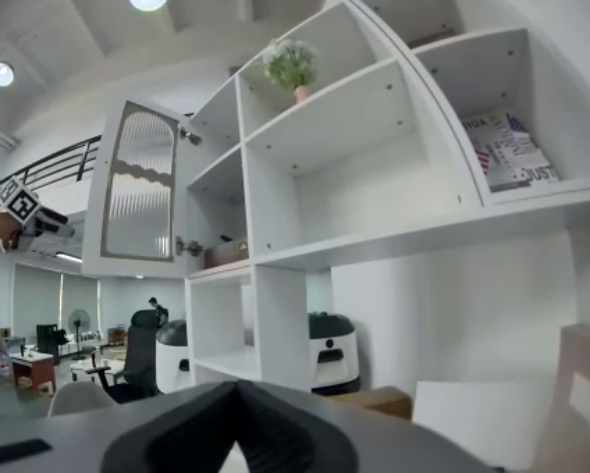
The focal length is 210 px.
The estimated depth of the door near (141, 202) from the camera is 20 inches.
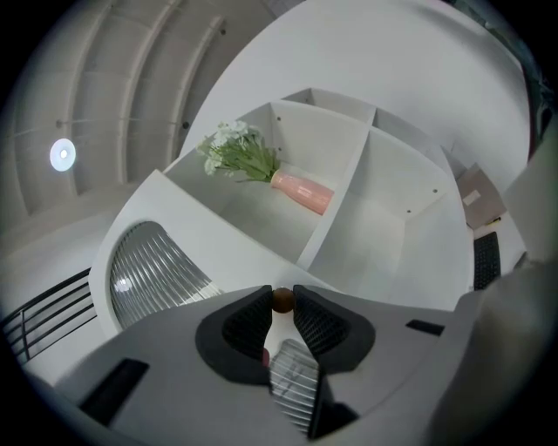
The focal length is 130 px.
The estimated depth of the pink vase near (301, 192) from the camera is 10 inches.
